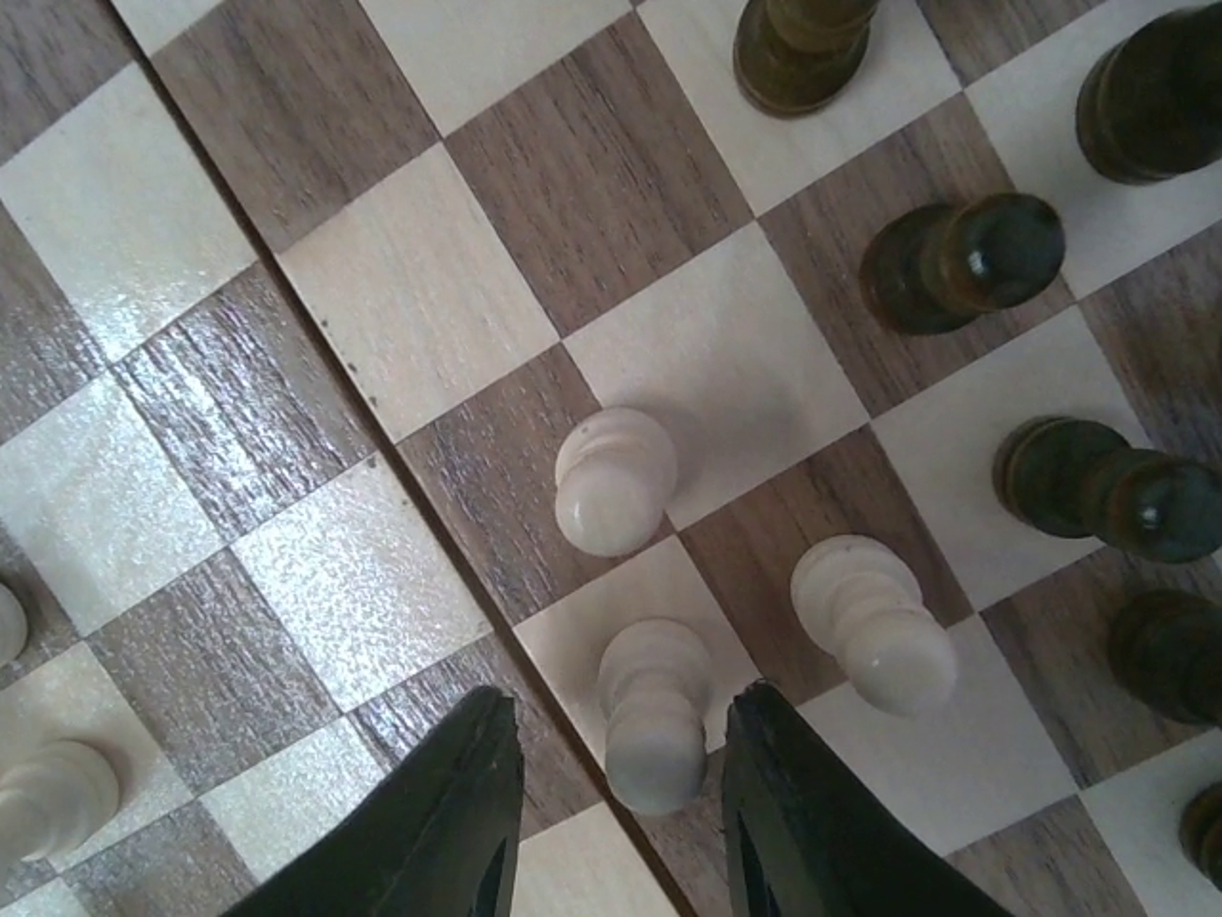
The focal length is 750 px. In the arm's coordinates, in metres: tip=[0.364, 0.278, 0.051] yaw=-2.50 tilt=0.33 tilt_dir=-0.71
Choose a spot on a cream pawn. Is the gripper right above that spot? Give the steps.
Cream pawn: pixel (655, 734)
Going straight down, the gripper lands at: (620, 722)
Gap right in the image ≈ 0.005 m
Gap up in the image ≈ 0.005 m
Image right, in the arm's axes = (cos(yaw), sin(yaw)) = (cos(-2.50), sin(-2.50)) = (-0.801, -0.598)
Image up, in the arm's axes = (-sin(yaw), cos(yaw)) = (0.598, -0.801)
Move = gap right × image right + gap up × image up = 0.005 × (-0.801, -0.598) + 0.005 × (0.598, -0.801) = (-0.001, -0.007) m
New position = tip + move = (0.364, 0.278) + (-0.001, -0.007) = (0.363, 0.271) m
Distance to move = √((-0.001)² + (-0.007)²) = 0.007 m
Lined up (within 0.02 m)? 0.007 < 0.02, so yes
